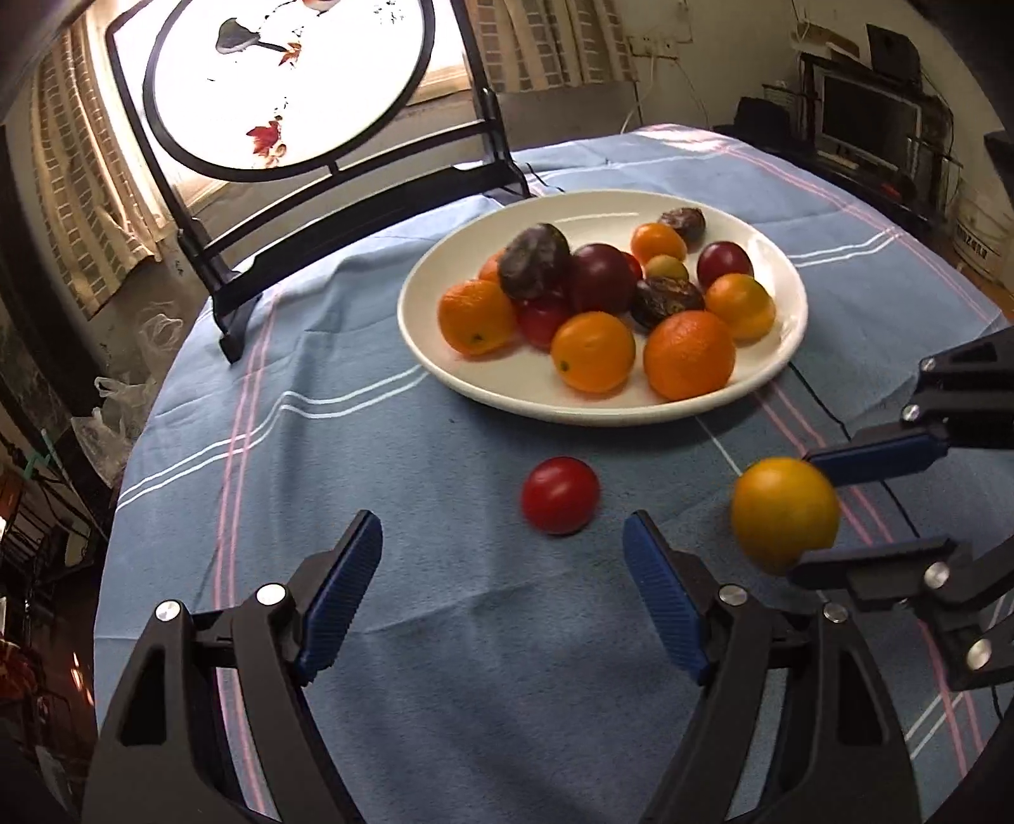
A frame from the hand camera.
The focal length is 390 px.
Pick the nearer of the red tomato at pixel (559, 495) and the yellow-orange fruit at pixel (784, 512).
the yellow-orange fruit
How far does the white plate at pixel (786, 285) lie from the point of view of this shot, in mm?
181 mm
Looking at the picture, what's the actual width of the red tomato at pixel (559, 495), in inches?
1.2 in
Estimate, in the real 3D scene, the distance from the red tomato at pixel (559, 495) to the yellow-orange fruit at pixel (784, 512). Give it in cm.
8.0 cm
